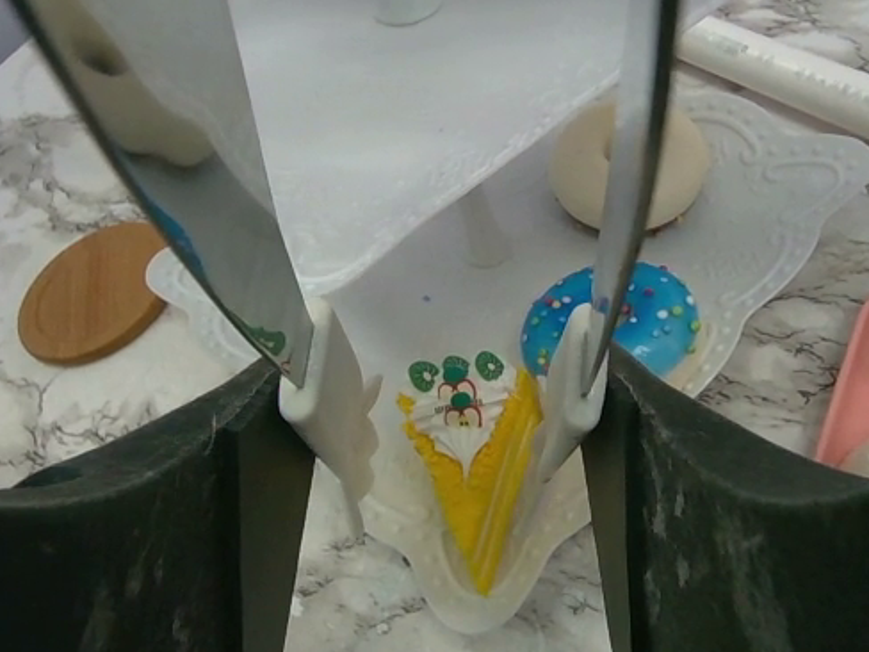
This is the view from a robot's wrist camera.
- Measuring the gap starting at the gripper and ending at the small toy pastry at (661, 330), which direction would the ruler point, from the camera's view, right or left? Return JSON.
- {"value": "right"}
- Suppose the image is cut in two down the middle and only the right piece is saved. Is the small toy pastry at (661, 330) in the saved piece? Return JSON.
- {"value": "yes"}
